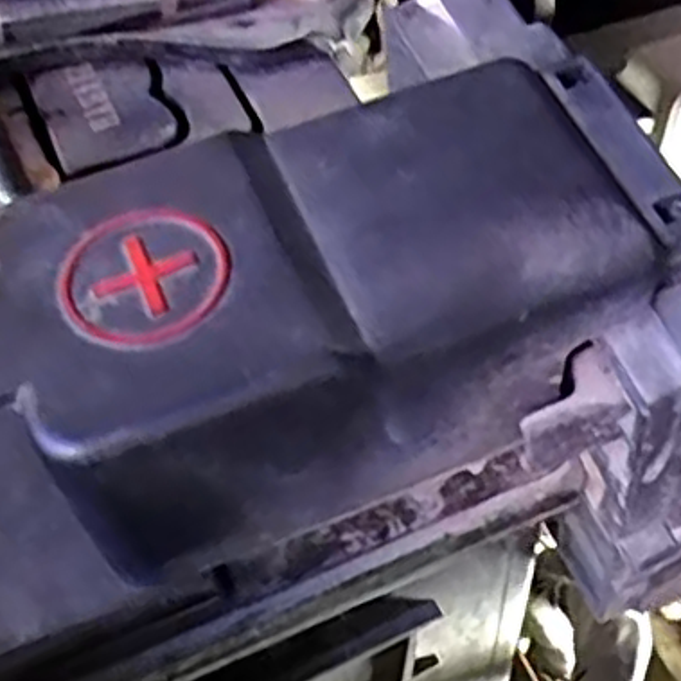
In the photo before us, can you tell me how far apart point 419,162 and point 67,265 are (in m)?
0.049

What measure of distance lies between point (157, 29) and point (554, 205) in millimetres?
115

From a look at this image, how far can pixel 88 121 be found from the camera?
0.692 ft

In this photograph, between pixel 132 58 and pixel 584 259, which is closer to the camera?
pixel 584 259

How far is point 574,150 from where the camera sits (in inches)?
5.57

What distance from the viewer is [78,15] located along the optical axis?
0.211 meters

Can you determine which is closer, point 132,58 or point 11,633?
point 11,633

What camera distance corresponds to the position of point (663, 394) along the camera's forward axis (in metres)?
0.134

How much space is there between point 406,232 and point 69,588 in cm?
7.1

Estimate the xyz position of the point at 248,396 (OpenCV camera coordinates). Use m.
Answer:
(-0.011, 0.007, 0.121)

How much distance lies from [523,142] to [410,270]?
0.091ft

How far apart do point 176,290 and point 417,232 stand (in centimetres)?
3.2

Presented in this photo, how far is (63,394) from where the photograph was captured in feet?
0.400

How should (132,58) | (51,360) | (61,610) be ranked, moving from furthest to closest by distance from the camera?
(132,58), (61,610), (51,360)

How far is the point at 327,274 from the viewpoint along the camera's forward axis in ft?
0.433

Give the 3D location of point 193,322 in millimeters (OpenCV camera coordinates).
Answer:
(-18, -2, 125)

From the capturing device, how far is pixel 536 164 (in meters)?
0.140

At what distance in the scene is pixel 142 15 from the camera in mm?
216

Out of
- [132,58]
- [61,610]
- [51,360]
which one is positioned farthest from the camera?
[132,58]

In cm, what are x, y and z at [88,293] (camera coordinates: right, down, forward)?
(-3.1, -0.6, 13.0)

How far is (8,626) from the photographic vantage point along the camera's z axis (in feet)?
0.473

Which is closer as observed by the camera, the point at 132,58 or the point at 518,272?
the point at 518,272
